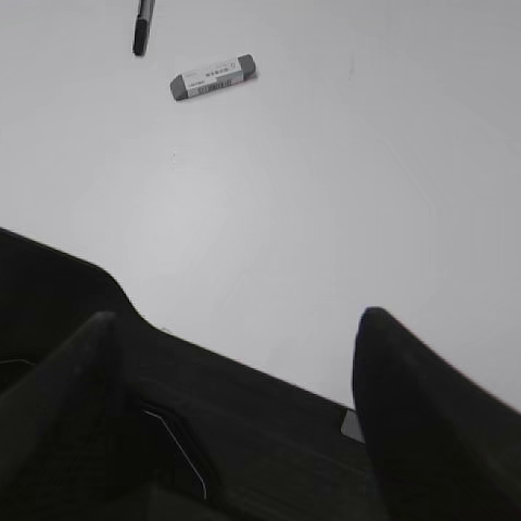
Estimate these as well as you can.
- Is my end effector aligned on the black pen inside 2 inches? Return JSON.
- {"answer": false}
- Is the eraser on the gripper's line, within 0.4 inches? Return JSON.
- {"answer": false}
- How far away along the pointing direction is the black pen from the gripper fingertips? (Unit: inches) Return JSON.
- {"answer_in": 13.2}
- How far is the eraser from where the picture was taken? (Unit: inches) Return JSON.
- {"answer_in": 15.4}
